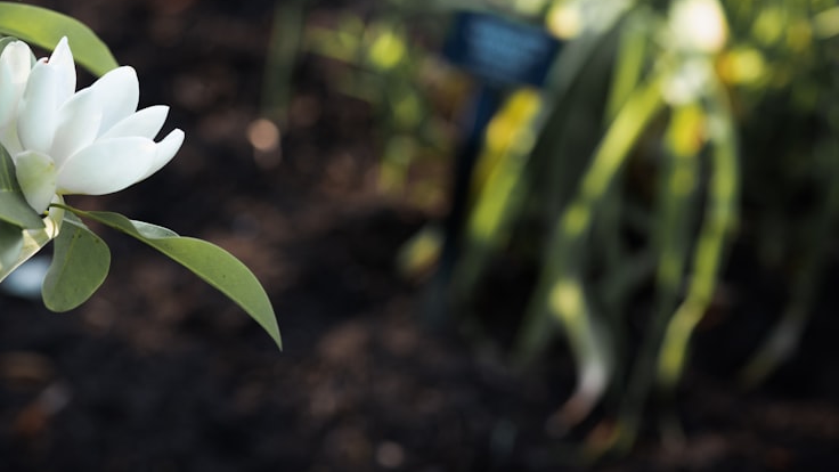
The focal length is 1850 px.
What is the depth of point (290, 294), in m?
1.692
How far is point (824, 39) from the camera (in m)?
1.642
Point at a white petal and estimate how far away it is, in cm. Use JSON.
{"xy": [10, 91], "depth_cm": 65.2}
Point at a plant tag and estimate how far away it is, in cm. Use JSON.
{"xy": [501, 49], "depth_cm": 158.1}
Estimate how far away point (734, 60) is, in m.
1.647
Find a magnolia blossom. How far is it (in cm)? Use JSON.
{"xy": [75, 127], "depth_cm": 65.7}
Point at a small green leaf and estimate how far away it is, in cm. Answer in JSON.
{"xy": [201, 266], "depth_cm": 65.7}
